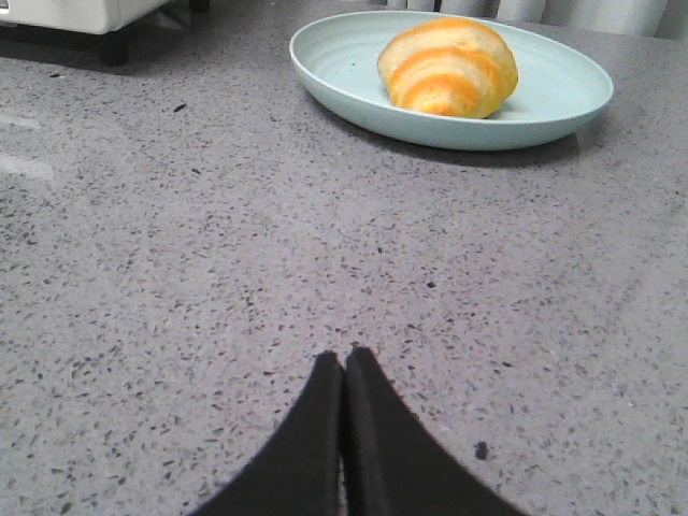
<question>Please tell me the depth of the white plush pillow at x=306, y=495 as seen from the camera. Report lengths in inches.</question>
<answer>not found</answer>
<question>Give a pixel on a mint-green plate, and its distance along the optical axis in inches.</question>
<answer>x=345, y=81, 14.1 in</answer>
